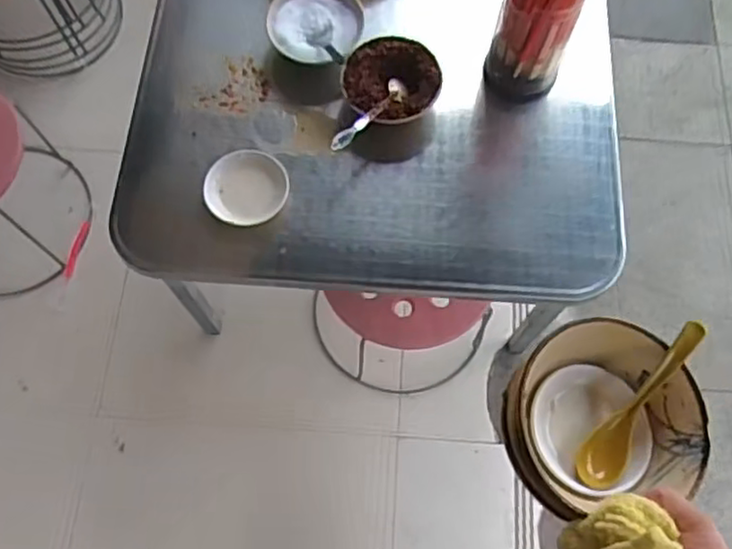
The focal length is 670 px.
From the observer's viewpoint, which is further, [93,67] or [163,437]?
[93,67]

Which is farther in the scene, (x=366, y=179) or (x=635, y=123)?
(x=635, y=123)

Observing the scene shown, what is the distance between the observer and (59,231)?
56.02 inches

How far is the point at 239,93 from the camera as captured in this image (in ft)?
3.126

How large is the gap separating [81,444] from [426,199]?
33.55 inches

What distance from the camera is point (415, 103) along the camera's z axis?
905 mm

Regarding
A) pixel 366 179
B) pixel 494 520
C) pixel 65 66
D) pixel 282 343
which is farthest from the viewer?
pixel 65 66

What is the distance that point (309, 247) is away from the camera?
876 mm

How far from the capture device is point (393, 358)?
1.362 m

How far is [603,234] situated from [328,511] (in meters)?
0.753

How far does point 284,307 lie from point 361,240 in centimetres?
53.0

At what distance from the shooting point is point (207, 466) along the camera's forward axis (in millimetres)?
1323

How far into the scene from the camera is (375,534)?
4.144 ft

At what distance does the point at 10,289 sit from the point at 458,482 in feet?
3.209

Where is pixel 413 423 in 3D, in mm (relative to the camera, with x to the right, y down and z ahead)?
(93, 291, 1314)

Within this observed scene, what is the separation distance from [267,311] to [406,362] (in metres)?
0.302

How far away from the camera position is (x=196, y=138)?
0.928 meters

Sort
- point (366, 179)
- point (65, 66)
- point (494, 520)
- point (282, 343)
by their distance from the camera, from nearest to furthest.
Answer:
point (366, 179), point (494, 520), point (282, 343), point (65, 66)

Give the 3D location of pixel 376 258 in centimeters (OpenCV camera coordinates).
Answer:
(1.4, -2.1, 88.4)

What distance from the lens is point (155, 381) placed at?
4.416 feet

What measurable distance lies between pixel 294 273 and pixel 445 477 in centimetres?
61.3

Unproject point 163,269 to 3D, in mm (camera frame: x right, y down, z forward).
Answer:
(-257, -7, 855)

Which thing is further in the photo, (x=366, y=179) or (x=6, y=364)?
(x=6, y=364)
